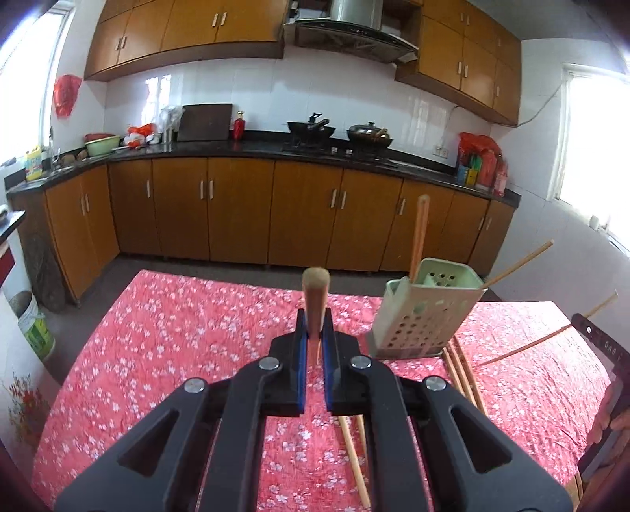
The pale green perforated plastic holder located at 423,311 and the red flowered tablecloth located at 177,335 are 0.34m apart.
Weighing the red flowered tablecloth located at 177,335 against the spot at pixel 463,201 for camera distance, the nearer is the red flowered tablecloth located at 177,335.
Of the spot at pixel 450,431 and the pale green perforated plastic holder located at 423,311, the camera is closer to the spot at pixel 450,431.
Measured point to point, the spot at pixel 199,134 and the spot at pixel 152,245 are 0.88m apart.
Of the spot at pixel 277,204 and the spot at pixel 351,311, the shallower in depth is the spot at pixel 351,311.
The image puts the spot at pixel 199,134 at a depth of 1.49m.
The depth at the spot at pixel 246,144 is 1.42m.
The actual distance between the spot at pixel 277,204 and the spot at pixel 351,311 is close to 1.05m.
